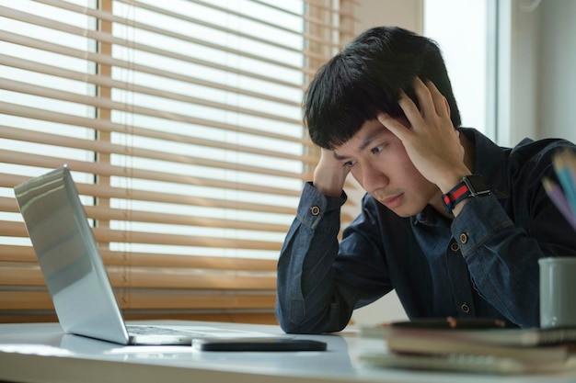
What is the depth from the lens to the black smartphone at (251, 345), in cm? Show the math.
Edges: (192, 344), (327, 344)
True size parallel to the image plane ≈ 15.1 cm
Size in the image = 327 - 192 = 135 px
Focal length ≈ 790 px
Depth = focal length * true size / size in the image = 790 * 15.1 / 135 = 88.4 cm
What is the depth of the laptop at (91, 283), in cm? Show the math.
Edges: (61, 166), (263, 335)
True size parallel to the image plane ≈ 33.7 cm
Size in the image = sqrt((263 - 61)^2 + (335 - 166)^2) = 263 px
Depth = focal length * true size / size in the image = 790 * 33.7 / 263 = 101.2 cm
